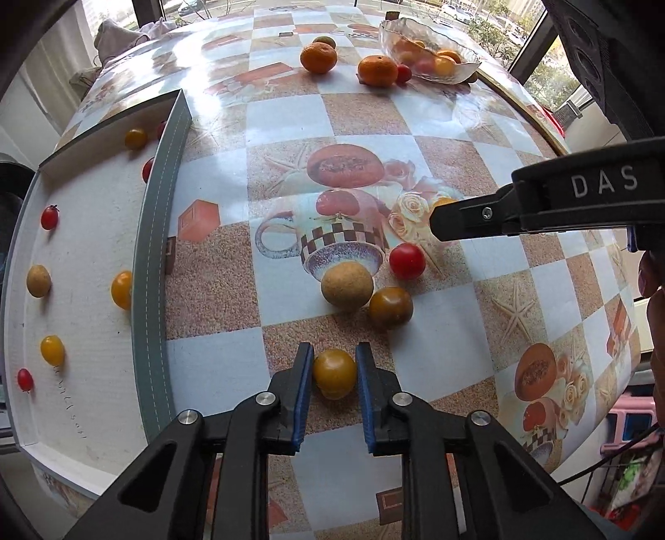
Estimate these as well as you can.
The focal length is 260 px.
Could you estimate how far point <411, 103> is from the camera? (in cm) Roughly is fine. approximately 19 cm
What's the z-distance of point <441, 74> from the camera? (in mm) approximately 192 mm
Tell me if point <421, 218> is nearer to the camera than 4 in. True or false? false
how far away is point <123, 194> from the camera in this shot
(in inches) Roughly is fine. approximately 5 in
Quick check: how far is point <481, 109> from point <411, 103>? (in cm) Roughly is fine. approximately 10 cm
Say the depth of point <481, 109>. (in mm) approximately 213 mm
